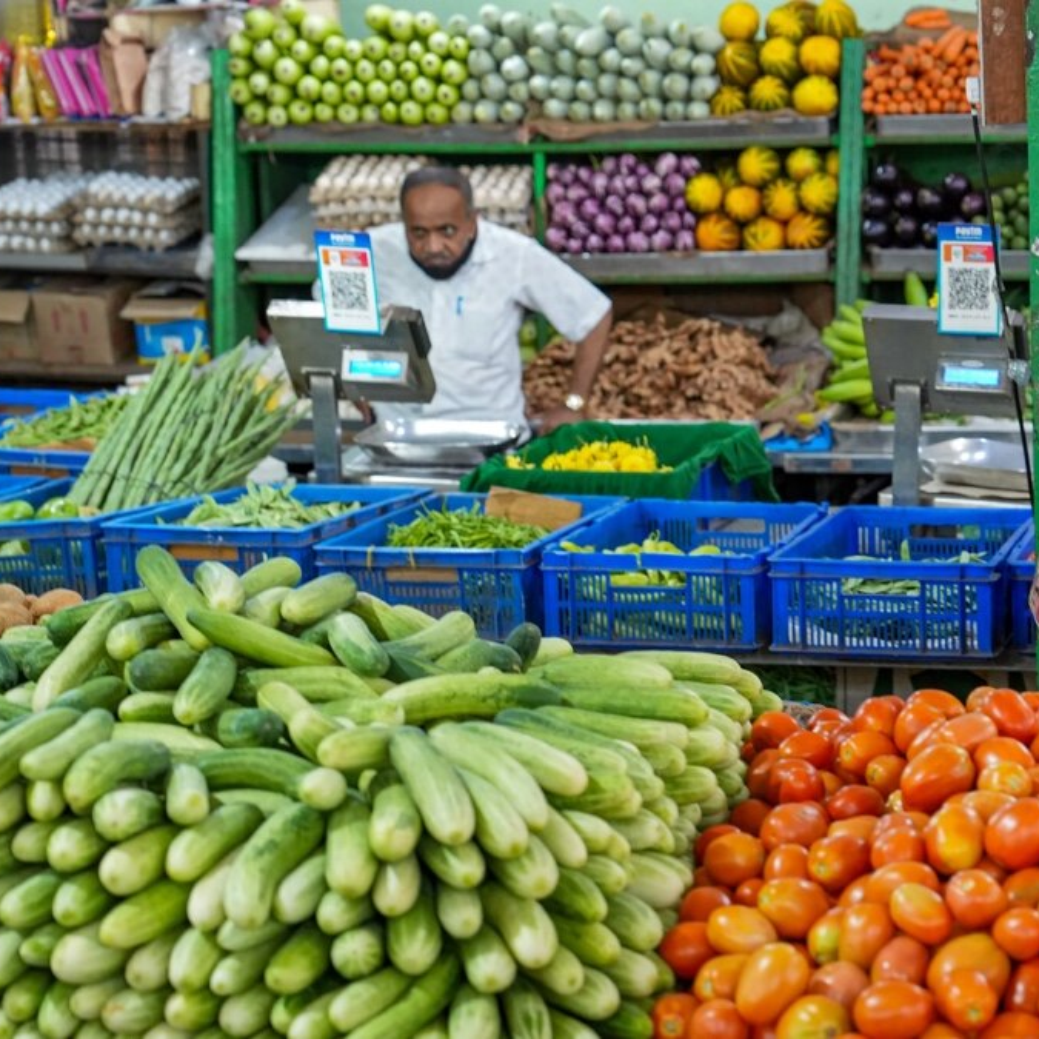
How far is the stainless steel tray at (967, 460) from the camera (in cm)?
548.4
